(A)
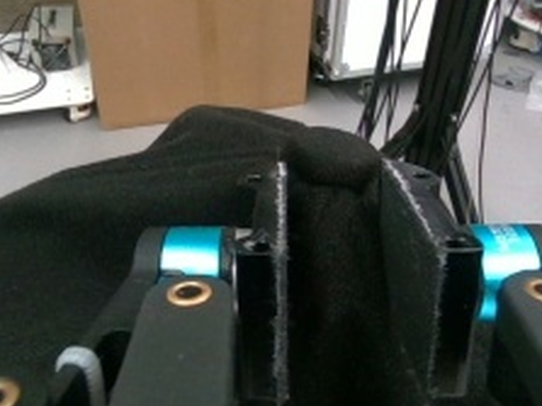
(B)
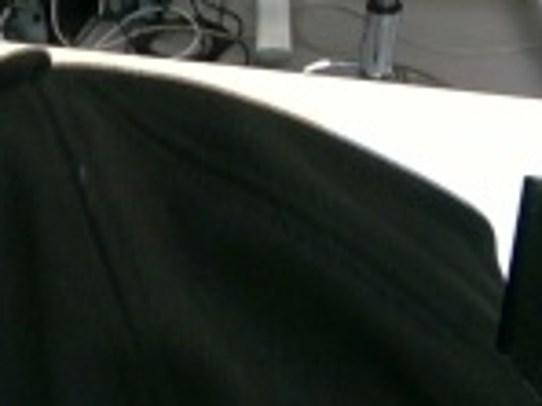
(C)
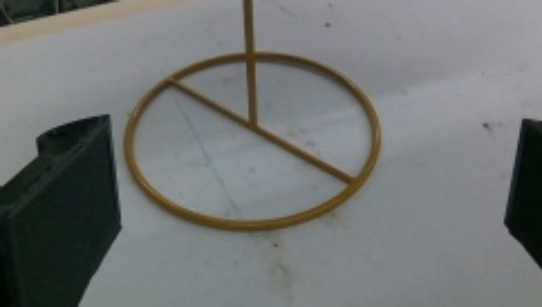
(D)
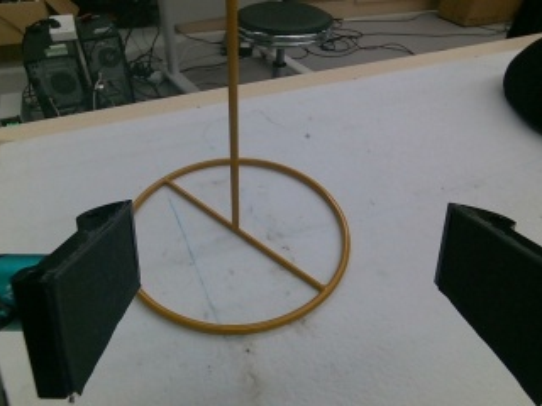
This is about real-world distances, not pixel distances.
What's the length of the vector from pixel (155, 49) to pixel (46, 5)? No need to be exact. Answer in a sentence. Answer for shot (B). That's roughly 1 foot.
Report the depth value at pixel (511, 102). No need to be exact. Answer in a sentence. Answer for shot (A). That's 7 feet.
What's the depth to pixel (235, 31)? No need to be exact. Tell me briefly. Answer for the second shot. 6 feet or so.
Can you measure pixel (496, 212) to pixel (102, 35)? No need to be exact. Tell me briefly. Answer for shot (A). Somewhere around 4 feet.
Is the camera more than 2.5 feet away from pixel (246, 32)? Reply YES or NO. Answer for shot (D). YES
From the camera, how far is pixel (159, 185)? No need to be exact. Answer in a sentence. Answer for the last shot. It's 1 foot away.
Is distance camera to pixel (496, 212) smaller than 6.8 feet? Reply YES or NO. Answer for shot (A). YES
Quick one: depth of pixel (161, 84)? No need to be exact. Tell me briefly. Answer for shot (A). About 6 feet from the camera.
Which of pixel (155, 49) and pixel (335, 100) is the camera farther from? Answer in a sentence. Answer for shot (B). Pixel (155, 49) is further.
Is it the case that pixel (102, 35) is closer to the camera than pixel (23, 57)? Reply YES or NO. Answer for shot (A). YES
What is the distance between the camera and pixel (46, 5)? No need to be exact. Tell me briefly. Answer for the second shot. Depth: 5 feet.
